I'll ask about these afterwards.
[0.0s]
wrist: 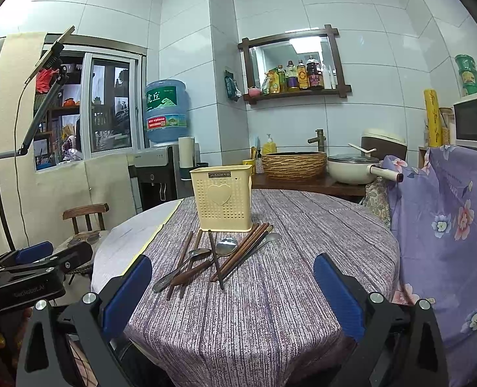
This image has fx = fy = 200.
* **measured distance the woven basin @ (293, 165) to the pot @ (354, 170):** 30.6 cm.
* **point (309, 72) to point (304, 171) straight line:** 69.5 cm.
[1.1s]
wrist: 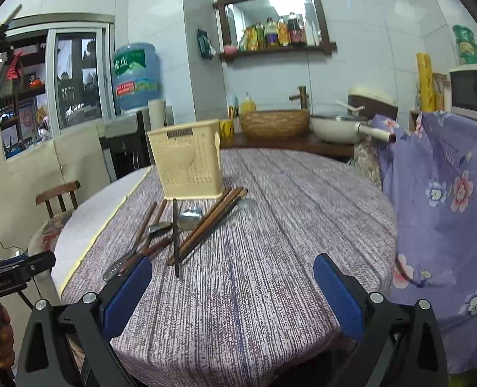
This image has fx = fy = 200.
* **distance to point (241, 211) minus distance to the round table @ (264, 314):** 18.9 cm.
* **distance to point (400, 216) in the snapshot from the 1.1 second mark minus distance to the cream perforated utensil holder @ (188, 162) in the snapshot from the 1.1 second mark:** 17.6 cm.
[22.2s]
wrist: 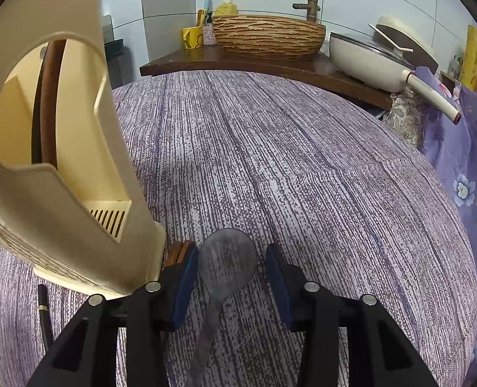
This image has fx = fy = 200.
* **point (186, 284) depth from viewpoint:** 8.6 cm.
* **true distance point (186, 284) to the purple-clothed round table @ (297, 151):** 16.6 cm.
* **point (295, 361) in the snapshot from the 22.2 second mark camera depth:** 8.2 cm.
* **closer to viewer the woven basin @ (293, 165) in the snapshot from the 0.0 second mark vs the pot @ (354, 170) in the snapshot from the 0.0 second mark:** The pot.
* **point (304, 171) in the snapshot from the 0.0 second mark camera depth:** 98.3 cm.
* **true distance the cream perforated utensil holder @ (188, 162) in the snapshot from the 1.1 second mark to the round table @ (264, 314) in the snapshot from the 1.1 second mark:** 31.0 cm.
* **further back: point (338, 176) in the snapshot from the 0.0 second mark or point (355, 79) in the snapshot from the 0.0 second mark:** Point (355, 79) in the snapshot from the 0.0 second mark.
